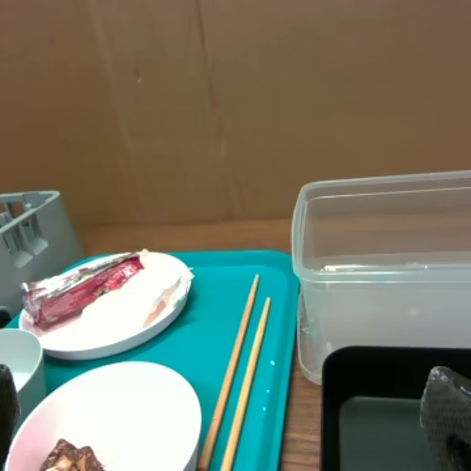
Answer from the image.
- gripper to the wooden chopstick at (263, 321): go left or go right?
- The answer is right.
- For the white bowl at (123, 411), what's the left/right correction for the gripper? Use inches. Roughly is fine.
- Looks like 3in left.
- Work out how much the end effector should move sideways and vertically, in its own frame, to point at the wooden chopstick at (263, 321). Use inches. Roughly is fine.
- Go 2in right and 7in down.
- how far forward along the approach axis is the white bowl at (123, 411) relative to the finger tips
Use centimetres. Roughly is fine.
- About 16cm.
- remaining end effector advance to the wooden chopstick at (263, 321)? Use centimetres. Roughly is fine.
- Something like 26cm.
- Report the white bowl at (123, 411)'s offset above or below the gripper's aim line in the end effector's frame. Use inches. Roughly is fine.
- It's 7in down in the gripper's frame.
